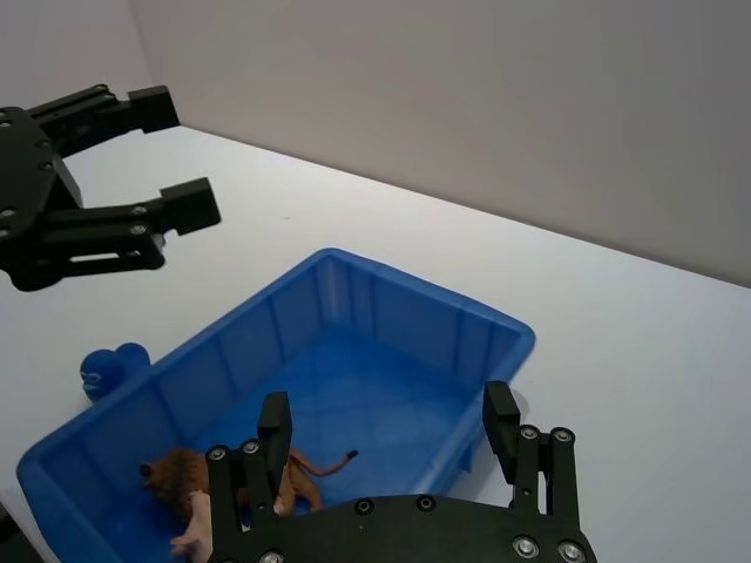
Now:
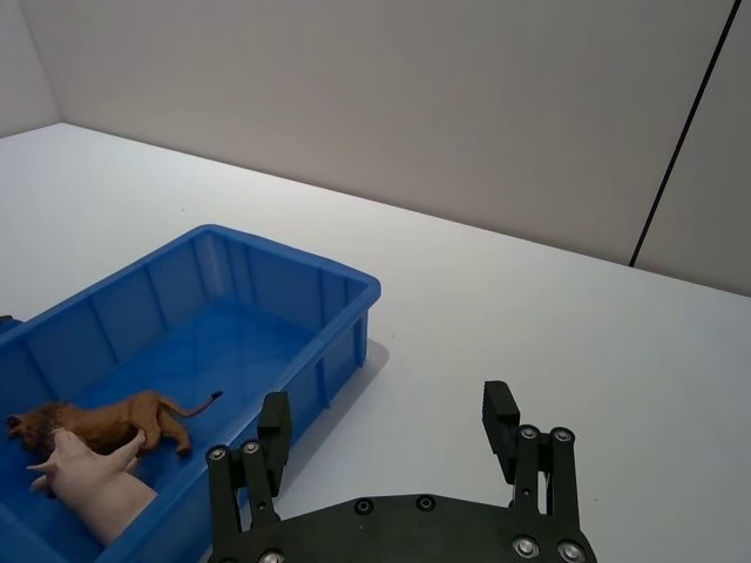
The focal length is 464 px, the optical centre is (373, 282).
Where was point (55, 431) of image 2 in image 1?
[192, 492]
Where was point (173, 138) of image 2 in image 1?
[272, 138]
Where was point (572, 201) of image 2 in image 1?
[742, 227]
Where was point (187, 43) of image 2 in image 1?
[295, 41]
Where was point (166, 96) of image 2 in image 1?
[268, 95]
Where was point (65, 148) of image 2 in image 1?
[168, 147]
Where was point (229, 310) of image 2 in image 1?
[347, 340]
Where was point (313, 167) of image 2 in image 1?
[423, 173]
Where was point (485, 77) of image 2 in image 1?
[646, 81]
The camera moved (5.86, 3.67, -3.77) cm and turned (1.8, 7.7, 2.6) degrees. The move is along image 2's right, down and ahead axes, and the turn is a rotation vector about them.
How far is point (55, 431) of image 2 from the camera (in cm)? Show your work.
Same point in image 1: (192, 492)
Lens distortion: small
With the camera's turn undone = (192, 492) rotated by (-1.8, -7.7, -2.6) degrees = (123, 534)
Parallax in y = 534 - 431 = 103 px
Pixels from centre = 534 - 282 = 252 px
Depth = (focal length * move down - pixels from centre * move ahead) / parallax = (464 * 3.67 - 252 * (-3.77)) / 103 = (1702.88 - (-950.04)) / 103 = 2652.92 / 103 = 25.8 cm
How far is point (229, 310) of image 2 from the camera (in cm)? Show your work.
Same point in image 1: (347, 340)
Lens distortion: small
With the camera's turn undone = (347, 340) rotated by (-1.8, -7.7, -2.6) degrees = (286, 359)
Parallax in x = 286 - 229 = 57 px
Pixels from centre = 286 - 373 = -87 px
Depth = (focal length * move right - pixels from centre * move ahead) / parallax = (464 * 5.86 - (-87) * (-3.77)) / 57 = (2719.04 - 327.99) / 57 = 2391.05 / 57 = 41.9 cm
